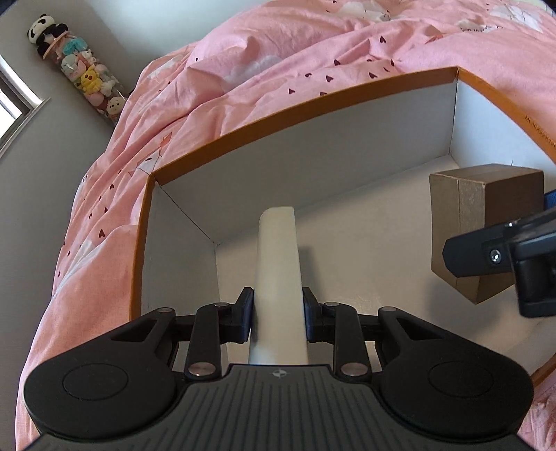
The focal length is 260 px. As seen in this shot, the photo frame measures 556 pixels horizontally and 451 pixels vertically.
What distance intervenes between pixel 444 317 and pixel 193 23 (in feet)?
6.693

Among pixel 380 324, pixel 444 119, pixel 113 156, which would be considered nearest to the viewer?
pixel 380 324

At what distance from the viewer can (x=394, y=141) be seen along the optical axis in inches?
8.84

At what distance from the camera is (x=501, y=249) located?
0.070 m

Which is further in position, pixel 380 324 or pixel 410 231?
pixel 410 231

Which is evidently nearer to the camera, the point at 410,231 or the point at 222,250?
the point at 410,231

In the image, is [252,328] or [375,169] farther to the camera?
[375,169]

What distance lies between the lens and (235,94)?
45.2cm

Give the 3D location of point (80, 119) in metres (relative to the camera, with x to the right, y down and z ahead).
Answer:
(-1.406, -0.799, 1.301)

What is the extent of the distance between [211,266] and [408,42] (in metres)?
0.457

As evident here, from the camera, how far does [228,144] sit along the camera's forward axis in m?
0.196

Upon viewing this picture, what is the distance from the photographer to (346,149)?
0.736 ft

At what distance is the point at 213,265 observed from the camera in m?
0.265

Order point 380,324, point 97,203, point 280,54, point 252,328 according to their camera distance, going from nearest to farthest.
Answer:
point 380,324
point 252,328
point 97,203
point 280,54

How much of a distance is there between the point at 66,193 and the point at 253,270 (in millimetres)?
1540

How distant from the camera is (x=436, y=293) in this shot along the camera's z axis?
0.188m

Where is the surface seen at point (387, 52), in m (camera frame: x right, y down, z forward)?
(0.181, -0.299, 0.327)

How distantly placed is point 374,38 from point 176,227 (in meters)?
0.426

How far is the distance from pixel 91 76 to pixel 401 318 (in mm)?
2084

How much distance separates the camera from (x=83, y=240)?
34.3cm

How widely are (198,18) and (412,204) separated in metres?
1.923

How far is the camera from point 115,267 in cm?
24.3

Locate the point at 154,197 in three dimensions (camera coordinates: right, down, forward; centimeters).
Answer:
(-10.3, -2.9, 19.7)
